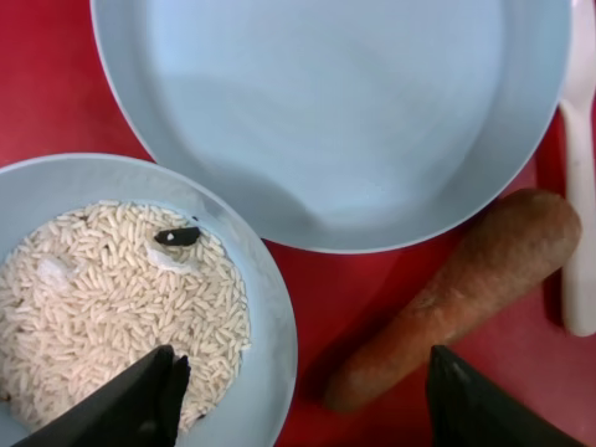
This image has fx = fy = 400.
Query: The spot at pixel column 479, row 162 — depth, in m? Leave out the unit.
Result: 0.168
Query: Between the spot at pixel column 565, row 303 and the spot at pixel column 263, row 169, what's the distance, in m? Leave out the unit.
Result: 0.151
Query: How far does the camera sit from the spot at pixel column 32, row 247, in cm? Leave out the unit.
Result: 14.6
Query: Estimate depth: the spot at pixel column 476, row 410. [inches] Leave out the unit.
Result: 2.7
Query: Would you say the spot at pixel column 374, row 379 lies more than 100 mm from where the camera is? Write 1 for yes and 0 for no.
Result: 1
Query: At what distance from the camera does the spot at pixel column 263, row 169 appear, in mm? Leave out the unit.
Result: 164
